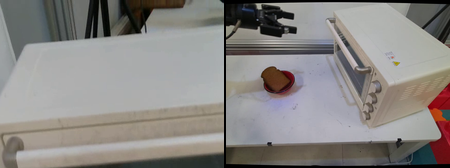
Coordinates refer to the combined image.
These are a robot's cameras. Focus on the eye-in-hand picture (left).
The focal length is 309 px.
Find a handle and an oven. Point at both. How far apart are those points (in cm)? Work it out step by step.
Handle: pixel (146, 148), depth ≈ 36.1 cm
Oven: pixel (146, 77), depth ≈ 46.7 cm
Difference across the image ≈ 9.9 cm
Depth difference = 46.7 − 36.1 = 10.6 cm
Total distance = √(difference across the image² + depth difference²) = √(9.9² + 10.6²) = 14.5 cm
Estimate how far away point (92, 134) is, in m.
0.406
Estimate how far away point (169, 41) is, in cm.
59.3
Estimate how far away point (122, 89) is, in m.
0.442
